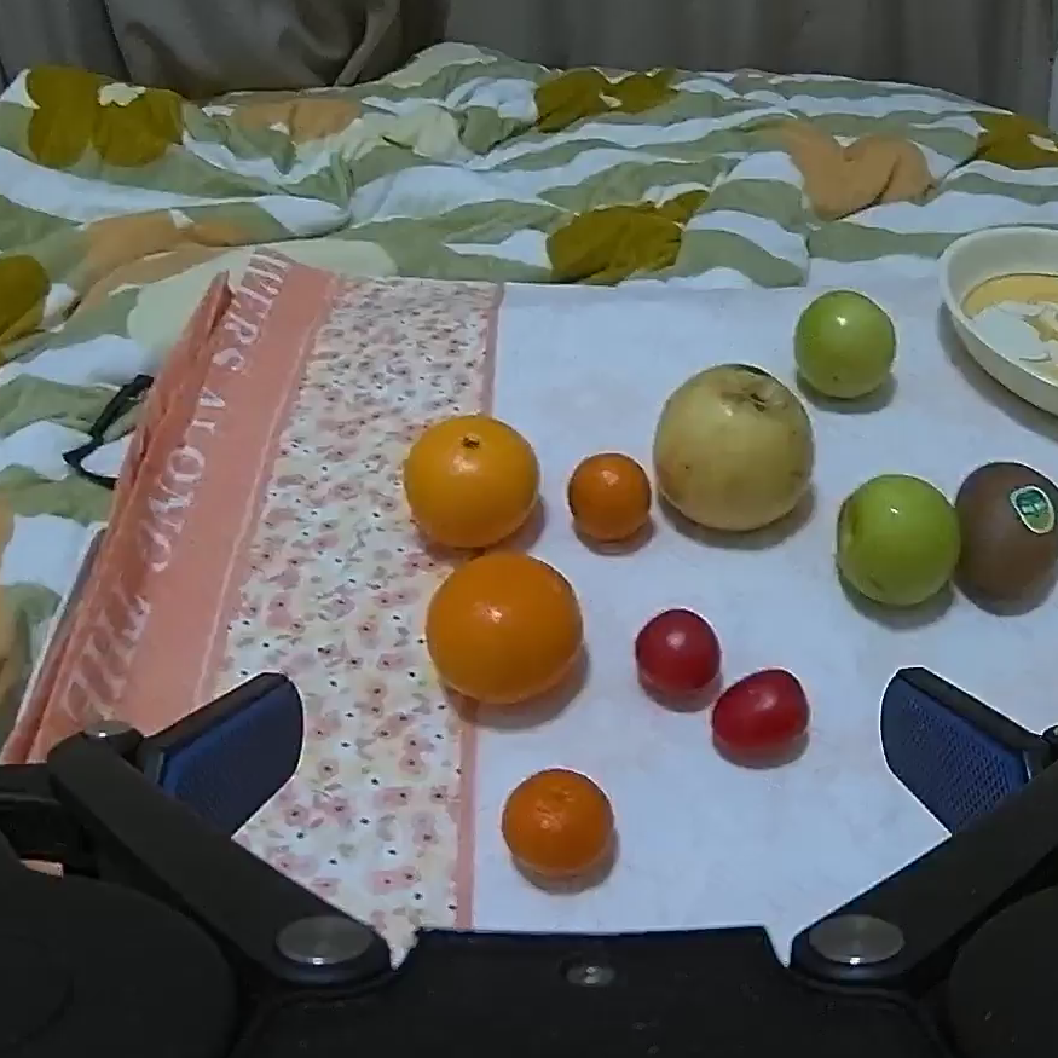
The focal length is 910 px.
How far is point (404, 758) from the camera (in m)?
0.317
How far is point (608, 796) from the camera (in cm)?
30.4
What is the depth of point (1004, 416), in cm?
44.9
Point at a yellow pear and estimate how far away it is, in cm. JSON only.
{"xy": [733, 449], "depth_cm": 36.4}
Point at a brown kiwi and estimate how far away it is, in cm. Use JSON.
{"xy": [1010, 531], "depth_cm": 34.3}
